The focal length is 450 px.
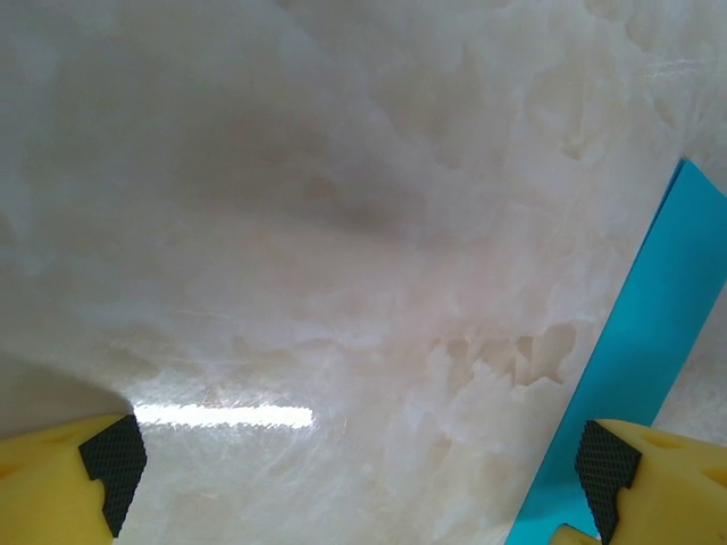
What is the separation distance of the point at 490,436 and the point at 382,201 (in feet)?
0.357

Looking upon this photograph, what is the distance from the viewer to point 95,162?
0.252 ft

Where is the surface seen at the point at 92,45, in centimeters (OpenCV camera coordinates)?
(-4.3, -3.8, 7.2)

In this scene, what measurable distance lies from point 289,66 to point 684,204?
203 mm

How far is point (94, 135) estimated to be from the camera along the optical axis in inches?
2.98

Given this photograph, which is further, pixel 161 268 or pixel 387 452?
pixel 387 452

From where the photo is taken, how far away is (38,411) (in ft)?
0.272

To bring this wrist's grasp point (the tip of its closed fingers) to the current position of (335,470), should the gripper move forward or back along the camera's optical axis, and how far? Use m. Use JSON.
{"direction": "forward", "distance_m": 0.036}

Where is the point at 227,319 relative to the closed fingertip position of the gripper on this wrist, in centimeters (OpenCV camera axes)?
(-2.9, -2.5, 0.5)

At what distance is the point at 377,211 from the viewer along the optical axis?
0.112 m

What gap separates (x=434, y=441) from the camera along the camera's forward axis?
0.152 meters

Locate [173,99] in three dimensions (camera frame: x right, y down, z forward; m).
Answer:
(-0.033, -0.032, 0.081)

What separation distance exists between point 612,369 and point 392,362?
0.466 ft

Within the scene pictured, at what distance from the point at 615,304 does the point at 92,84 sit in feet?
0.675

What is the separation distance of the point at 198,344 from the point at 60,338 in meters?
0.025

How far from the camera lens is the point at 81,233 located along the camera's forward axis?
0.079 metres

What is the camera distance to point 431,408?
0.146 metres

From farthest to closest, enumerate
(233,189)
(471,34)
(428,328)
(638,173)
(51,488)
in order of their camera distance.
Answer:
1. (638,173)
2. (428,328)
3. (471,34)
4. (233,189)
5. (51,488)

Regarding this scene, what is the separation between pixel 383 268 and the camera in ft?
0.389

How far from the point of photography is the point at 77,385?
8.5cm

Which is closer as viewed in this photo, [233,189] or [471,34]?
[233,189]

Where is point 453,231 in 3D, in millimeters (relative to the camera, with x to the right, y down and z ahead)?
(28, -13, 129)

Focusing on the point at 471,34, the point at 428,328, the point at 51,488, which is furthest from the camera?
the point at 428,328

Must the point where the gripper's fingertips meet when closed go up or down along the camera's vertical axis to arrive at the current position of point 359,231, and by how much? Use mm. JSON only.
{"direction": "up", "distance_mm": 45}

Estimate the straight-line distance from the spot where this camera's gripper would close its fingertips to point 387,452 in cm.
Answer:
5.2

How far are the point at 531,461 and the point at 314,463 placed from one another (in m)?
0.116

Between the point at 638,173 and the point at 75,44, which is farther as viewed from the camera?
the point at 638,173
